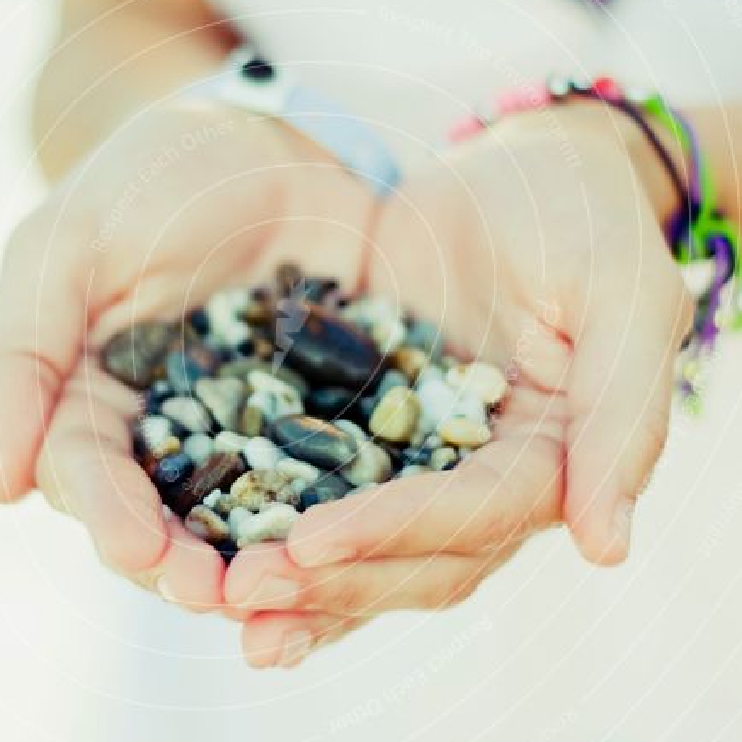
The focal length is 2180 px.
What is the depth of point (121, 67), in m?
0.620
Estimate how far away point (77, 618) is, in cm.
57.2
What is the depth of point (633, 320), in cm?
52.6
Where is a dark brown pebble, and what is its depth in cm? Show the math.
Position in the image: (325, 346)
Edges: (278, 319), (375, 375)
Apparent size = √((375 - 278)² + (375 - 319)²) = 112 px
Physical size ≈ 2.9 cm
Depth = focal length · physical size / apparent size = 2180 · 2.9 / 112 = 56.4 cm
